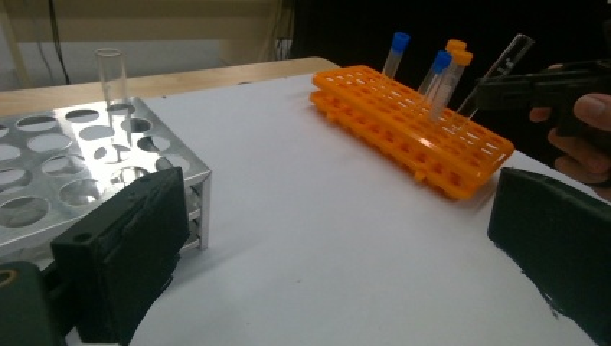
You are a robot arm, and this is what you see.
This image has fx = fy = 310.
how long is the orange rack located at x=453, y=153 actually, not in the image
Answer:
23.6cm
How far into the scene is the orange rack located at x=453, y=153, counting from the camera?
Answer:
32.7cm
